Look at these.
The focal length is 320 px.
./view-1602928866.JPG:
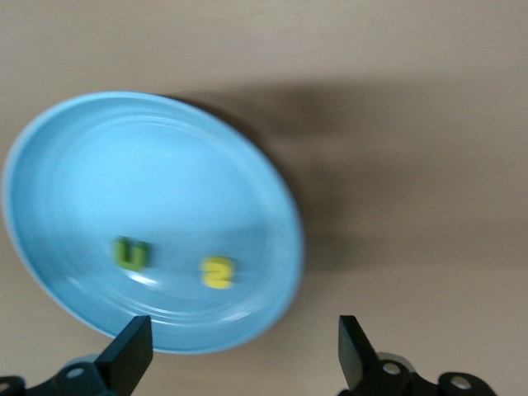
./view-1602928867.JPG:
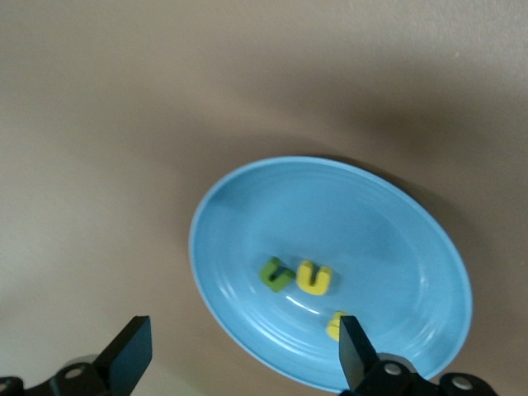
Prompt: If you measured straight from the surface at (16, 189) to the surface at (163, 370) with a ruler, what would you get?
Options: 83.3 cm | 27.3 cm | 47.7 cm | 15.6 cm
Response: 27.3 cm

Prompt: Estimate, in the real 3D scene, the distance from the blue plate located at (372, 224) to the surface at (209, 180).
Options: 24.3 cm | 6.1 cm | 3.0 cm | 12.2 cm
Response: 12.2 cm

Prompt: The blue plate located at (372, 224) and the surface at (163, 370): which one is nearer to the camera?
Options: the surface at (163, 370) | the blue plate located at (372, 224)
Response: the blue plate located at (372, 224)

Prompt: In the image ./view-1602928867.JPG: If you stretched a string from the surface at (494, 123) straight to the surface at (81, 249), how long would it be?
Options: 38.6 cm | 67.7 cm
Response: 38.6 cm

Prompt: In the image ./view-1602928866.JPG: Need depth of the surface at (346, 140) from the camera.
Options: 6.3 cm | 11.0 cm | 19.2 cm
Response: 19.2 cm

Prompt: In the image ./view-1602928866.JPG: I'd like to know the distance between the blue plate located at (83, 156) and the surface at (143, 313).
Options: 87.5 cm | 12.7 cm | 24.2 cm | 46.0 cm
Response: 12.7 cm

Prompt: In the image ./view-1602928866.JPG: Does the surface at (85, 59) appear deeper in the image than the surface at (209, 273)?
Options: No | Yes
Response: No

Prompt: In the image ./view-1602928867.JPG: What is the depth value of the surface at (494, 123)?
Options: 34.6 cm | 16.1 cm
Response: 16.1 cm

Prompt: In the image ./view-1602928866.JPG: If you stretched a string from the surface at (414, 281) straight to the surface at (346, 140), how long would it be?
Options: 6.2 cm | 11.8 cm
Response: 11.8 cm

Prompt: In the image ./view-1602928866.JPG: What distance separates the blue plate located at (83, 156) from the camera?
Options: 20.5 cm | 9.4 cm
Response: 20.5 cm

